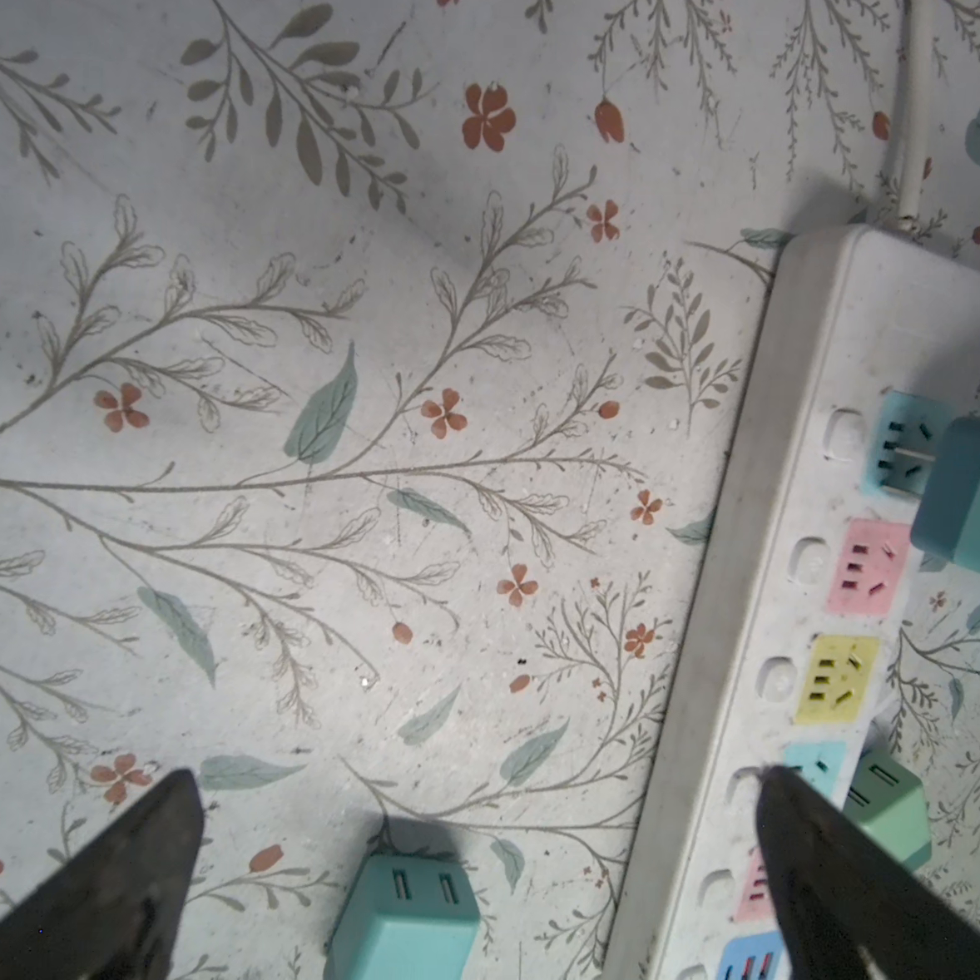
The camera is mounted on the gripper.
Operator: Sorting by position in the frame with the lowest in the image listed first, which of the teal plug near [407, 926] or the white power strip comes first?
Robot: the teal plug
Operator: Suppose a robot must pull the white power strip, not push it, so it lines up with the image centre. Which side of the white power strip should the gripper hold, right or left?
Robot: left
Operator: Turn the image a quarter turn counterclockwise. Which of the teal plug or the white power strip would then be further right?
Robot: the teal plug
Operator: To push the white power strip away from the teal plug, which side of the white power strip does my hand go on, left or right, from the camera's view?
Robot: left
